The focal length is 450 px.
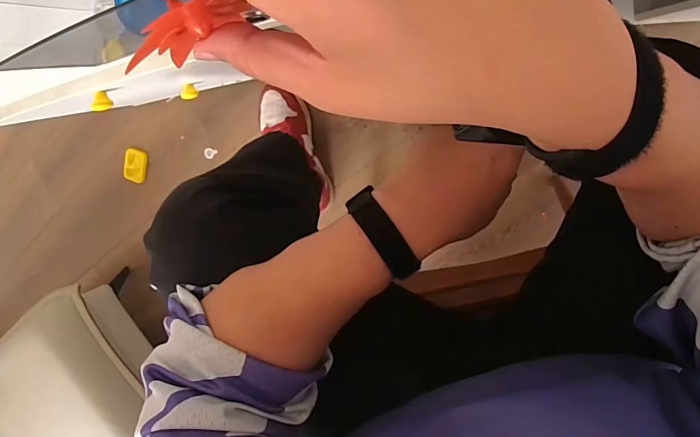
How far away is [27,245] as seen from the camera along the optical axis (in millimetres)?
1292

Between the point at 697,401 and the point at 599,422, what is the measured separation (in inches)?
2.67

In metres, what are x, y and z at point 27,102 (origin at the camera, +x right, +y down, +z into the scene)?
(-0.484, -0.153, 0.525)

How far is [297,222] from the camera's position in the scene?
598 mm

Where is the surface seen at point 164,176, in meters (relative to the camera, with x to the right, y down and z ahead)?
(-0.491, -0.099, 1.108)

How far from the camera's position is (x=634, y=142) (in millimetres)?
156

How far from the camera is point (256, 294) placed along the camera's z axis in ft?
1.12

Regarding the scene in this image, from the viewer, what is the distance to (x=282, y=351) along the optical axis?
0.35 m

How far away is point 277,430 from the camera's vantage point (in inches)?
14.00

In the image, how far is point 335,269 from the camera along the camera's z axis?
32.7 cm

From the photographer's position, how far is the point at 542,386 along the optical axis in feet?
1.06

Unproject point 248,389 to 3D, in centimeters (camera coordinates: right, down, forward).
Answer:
(-8.0, 13.9, 33.5)

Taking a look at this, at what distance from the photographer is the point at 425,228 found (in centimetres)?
32.9
